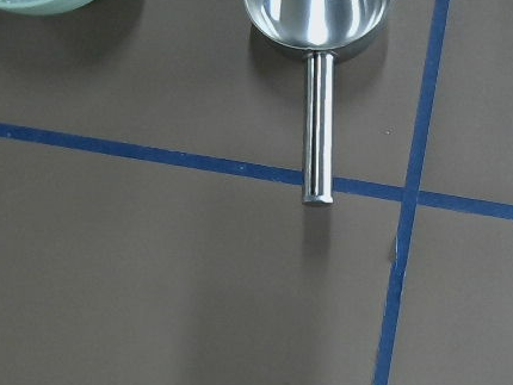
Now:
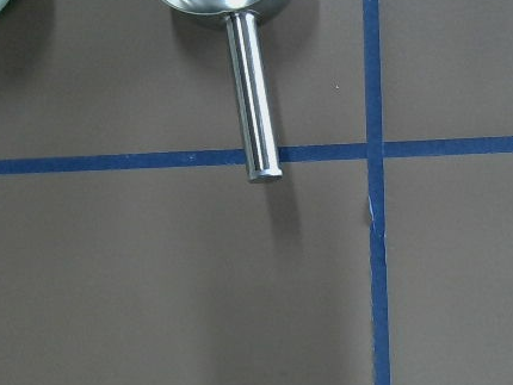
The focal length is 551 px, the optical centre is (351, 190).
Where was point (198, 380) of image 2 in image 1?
[204, 375]
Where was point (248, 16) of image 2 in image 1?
[329, 56]
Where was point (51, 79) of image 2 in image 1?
[126, 69]
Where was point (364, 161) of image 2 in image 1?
[399, 203]
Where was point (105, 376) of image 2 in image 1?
[116, 354]
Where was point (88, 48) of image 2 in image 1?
[167, 48]
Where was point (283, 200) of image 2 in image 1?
[318, 223]
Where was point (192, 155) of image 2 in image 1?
[243, 166]
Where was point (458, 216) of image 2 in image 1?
[473, 270]
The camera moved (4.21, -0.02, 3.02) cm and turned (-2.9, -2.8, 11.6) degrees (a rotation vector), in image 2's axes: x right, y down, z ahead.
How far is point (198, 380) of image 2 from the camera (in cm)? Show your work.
Match in image 1: (204, 375)
Lens distortion: small
Without the rotation = (204, 375) rotated by (2.9, 2.8, -11.6) degrees = (271, 365)
Shift in x = 271 − 198 = 73 px
Pixels from centre = 271 − 351 = -80 px
Depth = (focal length × move right − pixels from centre × move ahead) ÷ shift = (551 × 4.21 − (-80) × 3.02) ÷ 73 = (2319.71 − (-241.6)) ÷ 73 = 2561.31 ÷ 73 = 35.1 cm
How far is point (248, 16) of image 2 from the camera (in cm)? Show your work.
Match in image 1: (329, 56)
Lens distortion: small
Without the rotation = (329, 56) rotated by (2.9, 2.8, -11.6) degrees = (326, 31)
Shift in x = 326 − 248 = 78 px
Pixels from centre = 326 − 351 = -25 px
Depth = (focal length × move right − pixels from centre × move ahead) ÷ shift = (551 × 4.21 − (-25) × 3.02) ÷ 78 = (2319.71 − (-75.5)) ÷ 78 = 2395.21 ÷ 78 = 30.7 cm
